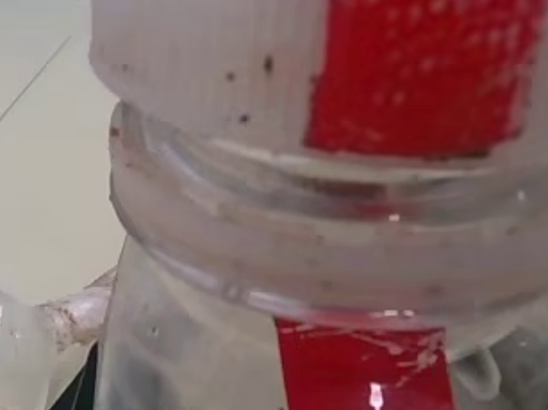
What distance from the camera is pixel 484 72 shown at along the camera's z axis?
0.07 m

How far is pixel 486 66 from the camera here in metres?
0.07

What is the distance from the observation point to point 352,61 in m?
0.07

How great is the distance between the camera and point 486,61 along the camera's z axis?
0.213 feet

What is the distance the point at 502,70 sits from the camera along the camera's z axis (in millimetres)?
65
